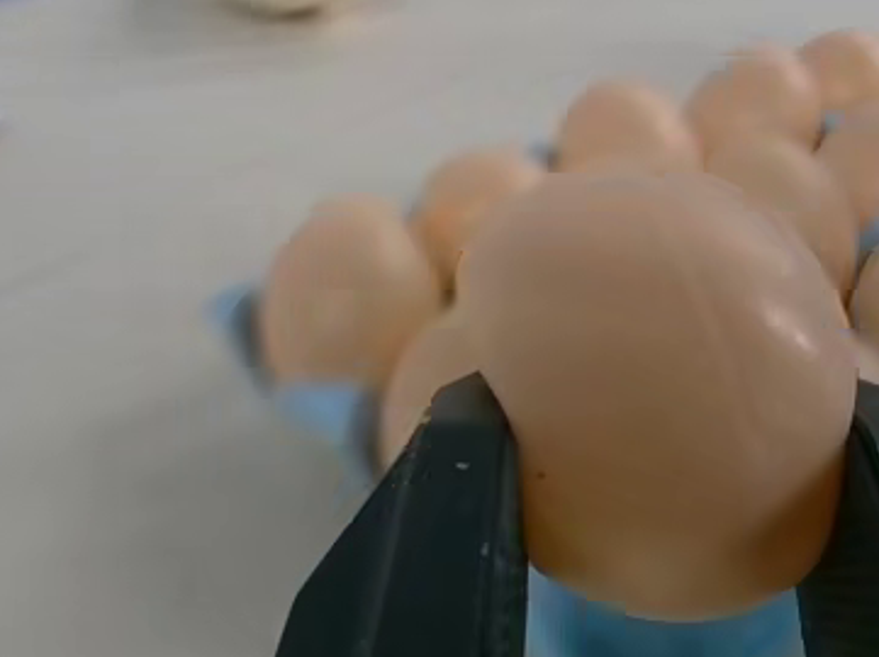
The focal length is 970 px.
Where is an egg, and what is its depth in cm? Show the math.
Location: (665, 351)
Endpoints: (614, 174), (737, 609)
Apparent span = sqrt((737 - 614)^2 + (609 - 174)^2) = 452 px
Actual span ≈ 3.9 cm
Distance = focal length * actual span / apparent span = 970 * 3.9 / 452 = 8.4 cm
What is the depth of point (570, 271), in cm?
8.0
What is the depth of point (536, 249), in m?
0.082
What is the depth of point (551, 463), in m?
0.080
